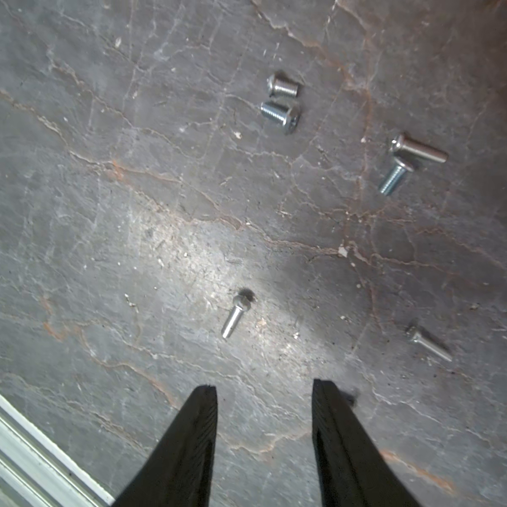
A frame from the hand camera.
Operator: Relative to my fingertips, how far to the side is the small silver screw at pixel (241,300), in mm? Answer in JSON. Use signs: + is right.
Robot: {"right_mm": -13}
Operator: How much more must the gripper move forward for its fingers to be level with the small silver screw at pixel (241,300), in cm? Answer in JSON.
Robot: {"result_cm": 5.3}
